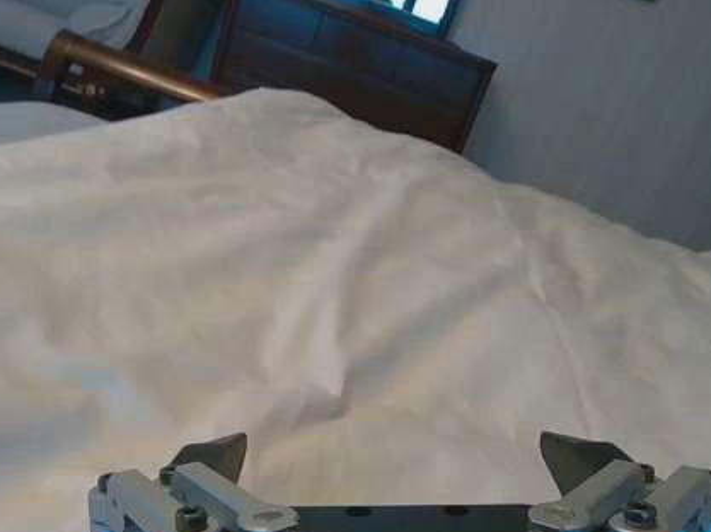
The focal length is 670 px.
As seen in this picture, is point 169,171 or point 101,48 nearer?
point 169,171

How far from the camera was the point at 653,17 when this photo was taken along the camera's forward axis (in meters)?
3.191

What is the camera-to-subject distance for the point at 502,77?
3324mm

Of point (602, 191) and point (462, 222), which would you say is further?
point (602, 191)

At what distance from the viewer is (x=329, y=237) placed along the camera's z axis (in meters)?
0.596

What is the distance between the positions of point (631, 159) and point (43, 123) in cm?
289.7

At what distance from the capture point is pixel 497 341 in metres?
0.499

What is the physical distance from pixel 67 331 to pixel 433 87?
2.748 meters

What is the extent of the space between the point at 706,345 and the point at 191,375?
59.9 cm

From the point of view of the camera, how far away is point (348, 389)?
0.359 metres

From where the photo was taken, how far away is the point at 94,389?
0.281m

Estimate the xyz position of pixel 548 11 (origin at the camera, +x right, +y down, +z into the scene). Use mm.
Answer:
(912, -1205, 3223)

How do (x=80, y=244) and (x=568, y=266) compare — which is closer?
(x=80, y=244)

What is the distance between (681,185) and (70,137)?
3406mm

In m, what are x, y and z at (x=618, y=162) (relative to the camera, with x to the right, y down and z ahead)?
(1.318, -0.515, 3.390)

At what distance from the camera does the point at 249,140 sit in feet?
2.838

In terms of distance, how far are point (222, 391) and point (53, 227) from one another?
6.43 inches

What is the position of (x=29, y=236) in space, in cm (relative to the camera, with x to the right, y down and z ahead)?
(-18.3, -1.6, 37.7)

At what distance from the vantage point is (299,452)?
0.958 ft

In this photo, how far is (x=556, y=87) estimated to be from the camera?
3316 millimetres

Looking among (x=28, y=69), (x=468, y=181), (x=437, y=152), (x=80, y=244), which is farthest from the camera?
(x=28, y=69)

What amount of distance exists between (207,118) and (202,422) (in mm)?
607

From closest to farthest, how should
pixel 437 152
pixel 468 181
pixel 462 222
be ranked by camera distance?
1. pixel 462 222
2. pixel 468 181
3. pixel 437 152
